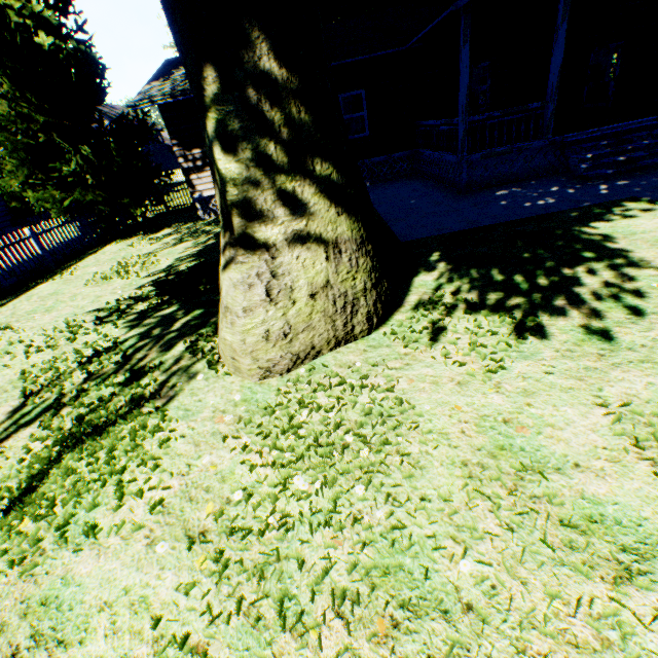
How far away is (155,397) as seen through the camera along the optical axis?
4.32 meters

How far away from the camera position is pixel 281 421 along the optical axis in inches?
141

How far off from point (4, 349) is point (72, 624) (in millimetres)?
6681

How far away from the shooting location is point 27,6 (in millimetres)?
10234

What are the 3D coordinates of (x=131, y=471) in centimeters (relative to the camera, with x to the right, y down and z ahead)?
(-203, 146, 337)

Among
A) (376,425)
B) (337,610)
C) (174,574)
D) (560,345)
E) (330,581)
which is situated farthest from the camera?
(560,345)

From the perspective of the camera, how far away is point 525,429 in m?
2.95

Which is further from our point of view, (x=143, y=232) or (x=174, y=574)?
(x=143, y=232)

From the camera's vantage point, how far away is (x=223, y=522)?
273 cm

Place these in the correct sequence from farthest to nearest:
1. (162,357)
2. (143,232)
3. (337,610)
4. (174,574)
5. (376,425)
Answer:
(143,232), (162,357), (376,425), (174,574), (337,610)

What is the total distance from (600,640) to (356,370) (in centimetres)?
278

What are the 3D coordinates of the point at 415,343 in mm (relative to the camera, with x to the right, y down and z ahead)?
(1138, 195, 4309)

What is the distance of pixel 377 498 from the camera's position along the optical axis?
267 centimetres

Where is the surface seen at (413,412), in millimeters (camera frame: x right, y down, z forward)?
(851, 841, 3301)

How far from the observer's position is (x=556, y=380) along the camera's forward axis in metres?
3.36

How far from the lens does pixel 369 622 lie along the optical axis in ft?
6.63

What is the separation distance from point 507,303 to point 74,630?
5522mm

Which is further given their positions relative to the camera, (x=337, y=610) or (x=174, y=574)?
(x=174, y=574)

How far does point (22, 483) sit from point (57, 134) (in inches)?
564

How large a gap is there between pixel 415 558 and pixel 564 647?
0.85 meters

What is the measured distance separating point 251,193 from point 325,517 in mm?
3300

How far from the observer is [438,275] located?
5.90 metres

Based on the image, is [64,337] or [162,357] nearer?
[162,357]
